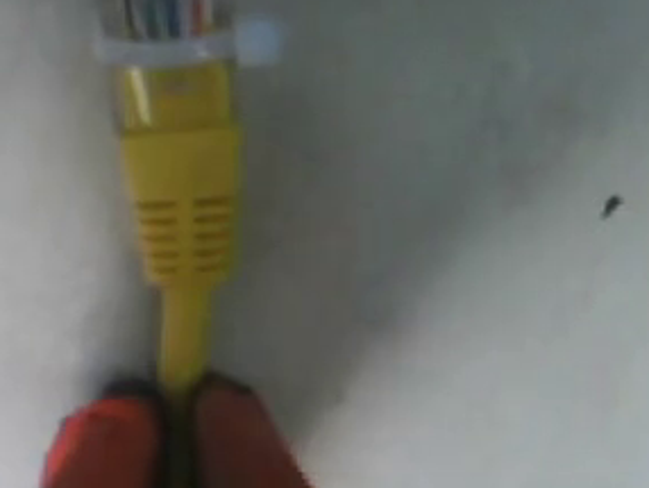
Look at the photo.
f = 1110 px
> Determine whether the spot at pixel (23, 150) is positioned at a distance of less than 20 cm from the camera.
Yep.
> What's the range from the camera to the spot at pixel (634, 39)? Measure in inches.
4.7 in.
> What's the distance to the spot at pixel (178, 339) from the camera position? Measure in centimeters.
11.5 cm.
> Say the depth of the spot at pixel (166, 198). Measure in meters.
0.108 m.
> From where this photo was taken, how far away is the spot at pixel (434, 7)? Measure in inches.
4.5 in.
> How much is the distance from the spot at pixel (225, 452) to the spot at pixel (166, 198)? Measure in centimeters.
2.5 cm.
